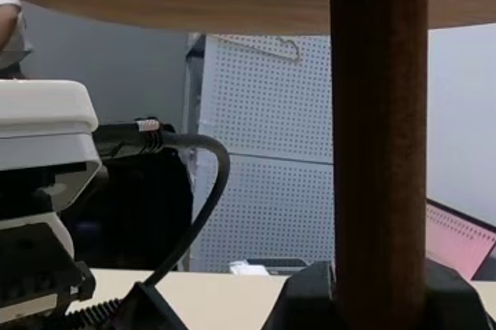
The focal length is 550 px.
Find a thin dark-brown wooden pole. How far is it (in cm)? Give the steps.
Location: (379, 7)
Edge pixels: (336, 264), (423, 264)
Size in pixels = 423 - 336 = 87 px
Real size ~ 1.1 cm
Distance = focal length * real size / size in pixels = 550 * 1.1 / 87 = 7.0 cm
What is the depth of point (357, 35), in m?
0.070
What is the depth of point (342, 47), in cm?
7.1
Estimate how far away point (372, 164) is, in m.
0.069
